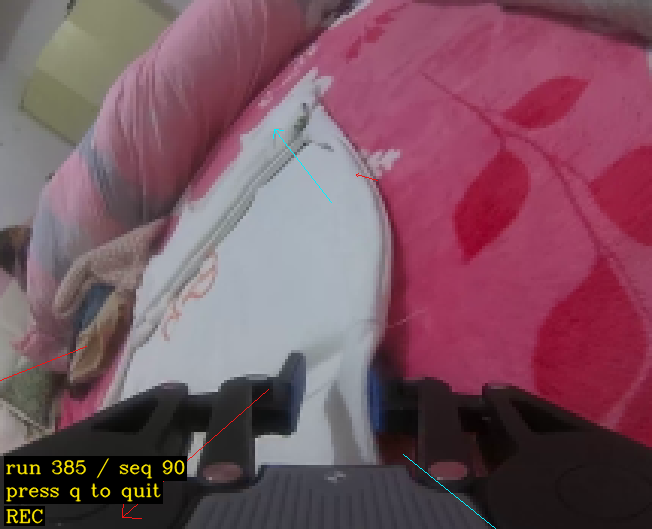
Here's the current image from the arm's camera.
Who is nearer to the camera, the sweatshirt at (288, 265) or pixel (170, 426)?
pixel (170, 426)

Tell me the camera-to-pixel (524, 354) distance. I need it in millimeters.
119 millimeters

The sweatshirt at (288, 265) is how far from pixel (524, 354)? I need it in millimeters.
170 millimeters

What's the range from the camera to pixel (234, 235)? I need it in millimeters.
423 millimeters

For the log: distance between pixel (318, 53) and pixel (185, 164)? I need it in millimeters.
396 millimeters

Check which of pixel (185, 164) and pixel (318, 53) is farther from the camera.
pixel (185, 164)

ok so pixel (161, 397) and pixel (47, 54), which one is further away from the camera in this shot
pixel (47, 54)

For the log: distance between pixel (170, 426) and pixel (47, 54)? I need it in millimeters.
2650 millimeters

